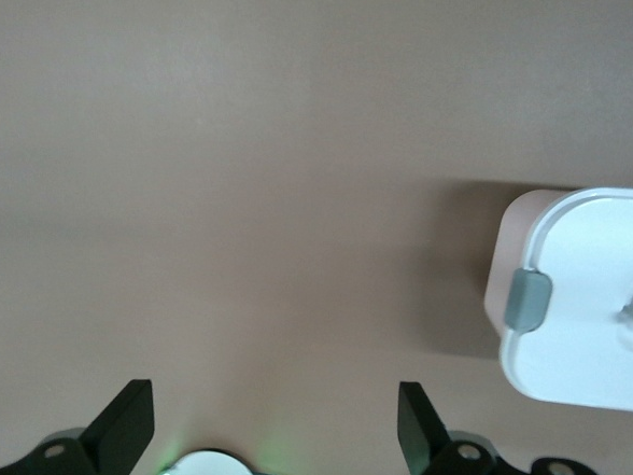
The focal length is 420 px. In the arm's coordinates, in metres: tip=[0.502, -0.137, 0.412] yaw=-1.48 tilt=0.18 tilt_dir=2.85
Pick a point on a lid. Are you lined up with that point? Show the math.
Lid: pixel (572, 344)
Spot straight below the gripper: (314, 212)
Gap right in the picture: about 0.274 m
Gap up in the picture: about -0.113 m
Picture right, in the arm's axes = (cos(yaw), sin(yaw)) = (cos(-1.48), sin(-1.48)) = (0.091, -0.996)
Picture up, in the arm's axes = (-sin(yaw), cos(yaw)) = (0.996, 0.091)
Move = gap right * picture right + gap up * picture up = 0.274 * (0.091, -0.996) + (-0.113) * (0.996, 0.091) = (-0.088, -0.283) m
Target = tip + move = (0.502, -0.137) + (-0.088, -0.283) = (0.414, -0.420) m
Length of the move = sqrt((-0.088)^2 + (-0.283)^2) = 0.296 m
Lined up (within 0.02 m)? 0.296 >= 0.02, so no
